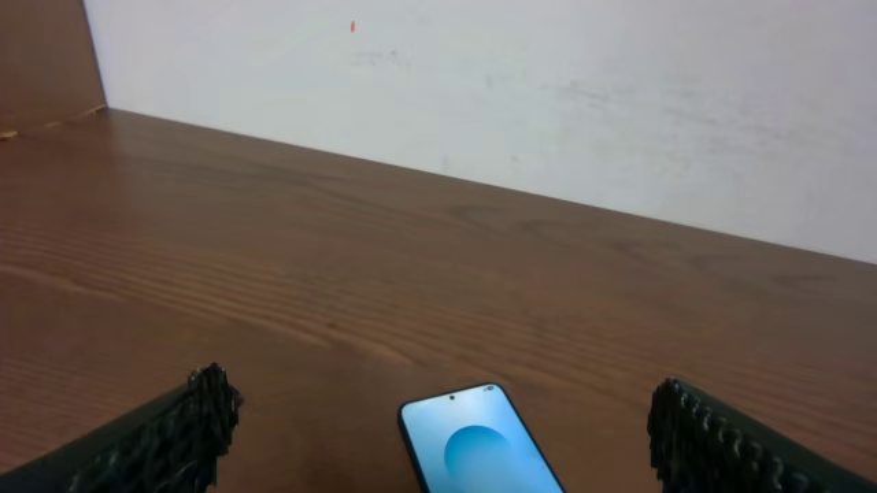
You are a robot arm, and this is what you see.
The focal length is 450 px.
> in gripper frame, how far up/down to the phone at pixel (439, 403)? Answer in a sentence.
Move 14.2 centimetres down.
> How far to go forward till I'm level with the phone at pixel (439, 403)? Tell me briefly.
14.0 centimetres ahead.
